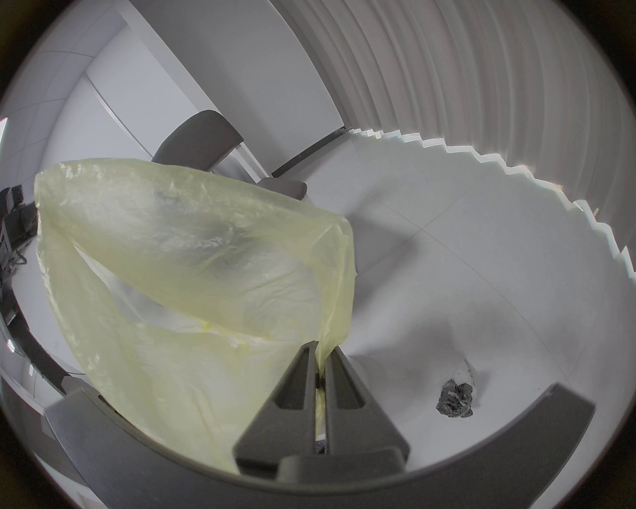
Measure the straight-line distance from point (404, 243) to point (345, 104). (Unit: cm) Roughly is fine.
approx 178 cm
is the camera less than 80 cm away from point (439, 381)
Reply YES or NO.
YES
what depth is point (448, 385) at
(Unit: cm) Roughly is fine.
Looks like 29 cm.
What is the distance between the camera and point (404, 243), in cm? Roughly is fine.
Somewhere near 67 cm.
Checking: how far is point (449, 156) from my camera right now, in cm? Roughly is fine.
I'd estimate 83 cm.
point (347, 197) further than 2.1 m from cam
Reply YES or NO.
NO
